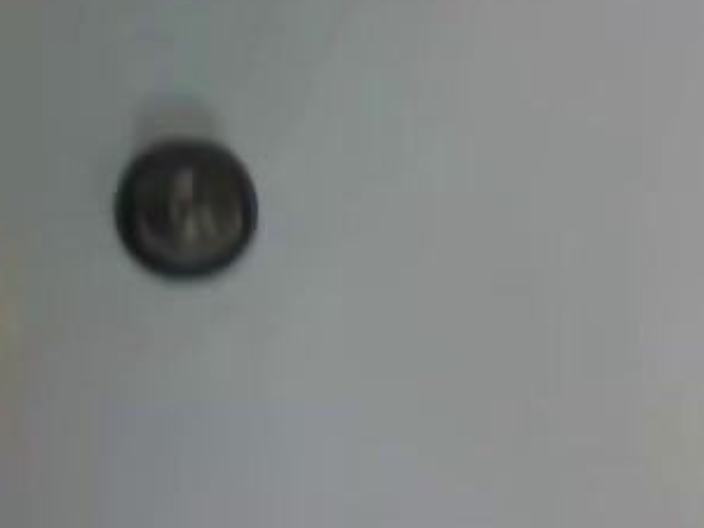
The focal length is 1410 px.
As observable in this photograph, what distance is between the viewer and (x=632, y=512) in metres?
0.35

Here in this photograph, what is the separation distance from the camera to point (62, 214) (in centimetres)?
33.5

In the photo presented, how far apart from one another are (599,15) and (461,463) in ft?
0.39

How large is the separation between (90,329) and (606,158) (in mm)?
136

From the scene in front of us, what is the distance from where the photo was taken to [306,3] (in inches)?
14.01

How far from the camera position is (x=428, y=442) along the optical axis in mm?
345

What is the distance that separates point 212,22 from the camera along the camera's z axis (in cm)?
35.0

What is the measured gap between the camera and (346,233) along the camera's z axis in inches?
13.72

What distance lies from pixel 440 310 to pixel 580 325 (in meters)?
0.04

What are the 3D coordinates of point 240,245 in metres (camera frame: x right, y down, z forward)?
(-0.027, -0.004, 0.339)

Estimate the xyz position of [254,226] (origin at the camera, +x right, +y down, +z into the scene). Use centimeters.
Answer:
(-2.3, -0.9, 34.1)

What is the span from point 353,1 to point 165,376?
0.11 meters

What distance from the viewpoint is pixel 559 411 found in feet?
1.16

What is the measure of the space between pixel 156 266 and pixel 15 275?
3.4cm

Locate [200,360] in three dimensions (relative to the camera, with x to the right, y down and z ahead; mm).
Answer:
(-36, 23, 336)

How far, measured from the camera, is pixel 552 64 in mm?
366

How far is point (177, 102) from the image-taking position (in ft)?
1.13

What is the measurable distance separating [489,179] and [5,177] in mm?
120
